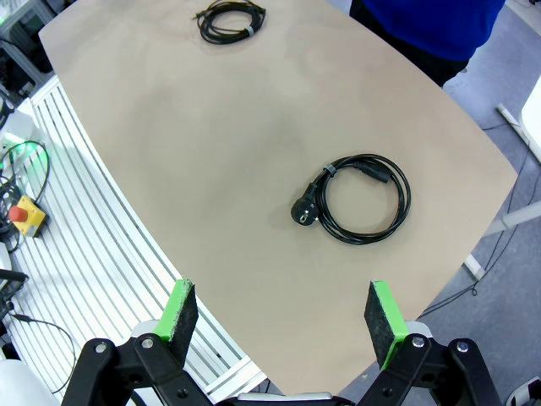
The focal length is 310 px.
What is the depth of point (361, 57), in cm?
54.6
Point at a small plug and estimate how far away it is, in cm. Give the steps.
Position in the image: (305, 211)
Endpoints: (293, 204), (316, 204)
Size in the image = 316 - 293 = 23 px
True size ~ 3.3 cm
Distance from the camera = focal length * true size / size in the image = 310 * 3.3 / 23 = 44.5 cm
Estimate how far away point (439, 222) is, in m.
0.460
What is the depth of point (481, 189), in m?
0.472
